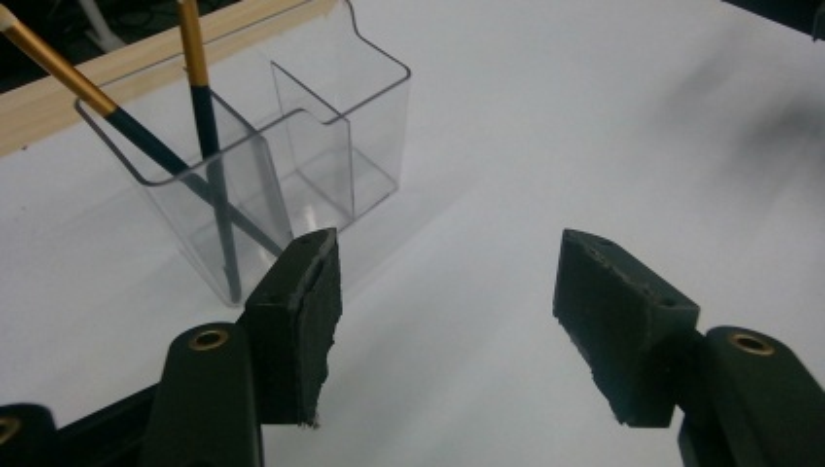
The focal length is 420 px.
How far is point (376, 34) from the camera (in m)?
0.372
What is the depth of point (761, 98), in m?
0.368
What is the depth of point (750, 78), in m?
0.382
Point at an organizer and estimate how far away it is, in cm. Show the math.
Position in the image: (308, 43)
Edge pixels: (209, 43), (344, 229)
Size in pixels = sqrt((344 - 209)**2 + (229 - 43)**2) = 230 px
Actual size ~ 11.4 cm
Distance from the camera = focal length * actual size / size in pixels = 420 * 11.4 / 230 = 20.8 cm
